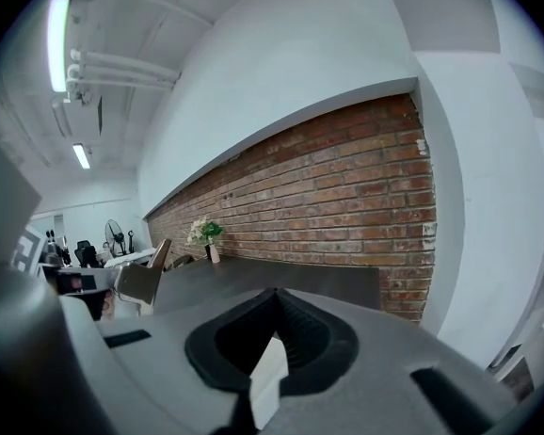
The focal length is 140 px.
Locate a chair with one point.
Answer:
(134, 286)

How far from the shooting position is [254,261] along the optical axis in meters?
0.867

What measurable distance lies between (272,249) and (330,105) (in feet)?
2.475

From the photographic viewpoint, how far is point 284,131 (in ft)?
2.139

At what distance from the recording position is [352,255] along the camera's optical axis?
1.839ft

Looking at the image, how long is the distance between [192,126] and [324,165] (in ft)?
3.455

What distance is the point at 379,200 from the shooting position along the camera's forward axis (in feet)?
1.535

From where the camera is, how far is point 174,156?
1.207 m

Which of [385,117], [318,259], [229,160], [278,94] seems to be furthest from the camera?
[229,160]

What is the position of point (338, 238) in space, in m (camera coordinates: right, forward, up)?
(0.294, 0.590, -0.094)

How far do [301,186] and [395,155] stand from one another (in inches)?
16.44

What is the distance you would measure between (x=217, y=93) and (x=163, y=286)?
120.3 cm

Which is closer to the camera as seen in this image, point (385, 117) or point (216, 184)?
point (385, 117)

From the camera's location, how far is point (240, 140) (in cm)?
65.7

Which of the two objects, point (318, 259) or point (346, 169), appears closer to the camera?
point (346, 169)

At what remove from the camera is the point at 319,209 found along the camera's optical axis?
621mm

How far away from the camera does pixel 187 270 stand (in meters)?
0.846

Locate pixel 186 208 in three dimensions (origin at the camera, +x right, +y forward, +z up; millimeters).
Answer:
(-960, 1466, 101)
